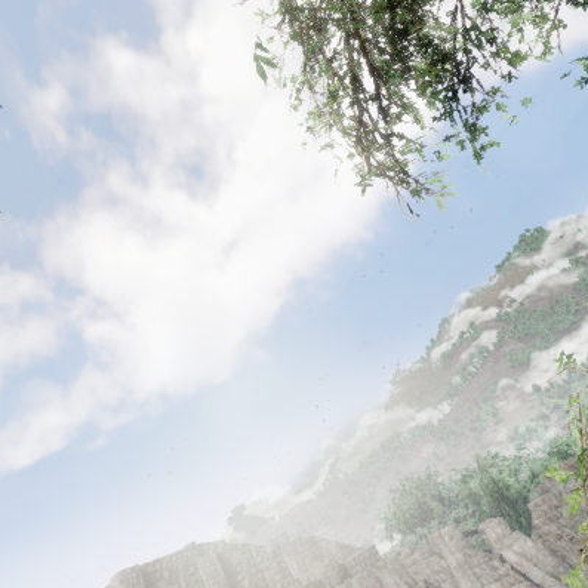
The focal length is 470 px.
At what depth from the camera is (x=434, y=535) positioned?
26399 millimetres

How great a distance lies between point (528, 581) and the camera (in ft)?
77.7

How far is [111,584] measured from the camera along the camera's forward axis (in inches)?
944

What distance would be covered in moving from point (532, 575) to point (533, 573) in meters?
0.11

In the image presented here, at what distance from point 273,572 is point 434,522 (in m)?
16.7

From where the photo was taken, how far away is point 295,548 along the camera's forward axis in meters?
40.6

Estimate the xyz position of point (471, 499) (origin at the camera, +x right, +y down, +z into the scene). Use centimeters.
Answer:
(1300, 1576, 3558)

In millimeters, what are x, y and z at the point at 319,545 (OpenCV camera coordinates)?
(2001, 21951, 38764)

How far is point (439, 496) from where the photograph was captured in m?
46.0

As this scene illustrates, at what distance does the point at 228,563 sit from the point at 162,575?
468cm

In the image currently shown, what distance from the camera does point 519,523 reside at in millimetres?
32388

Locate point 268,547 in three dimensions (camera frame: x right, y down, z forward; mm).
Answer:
(-1834, 17645, 30572)

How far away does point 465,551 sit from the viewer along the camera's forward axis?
84.6ft

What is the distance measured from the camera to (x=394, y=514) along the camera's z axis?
42.4m

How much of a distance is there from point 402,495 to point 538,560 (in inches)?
860

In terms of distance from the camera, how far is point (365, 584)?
2984cm
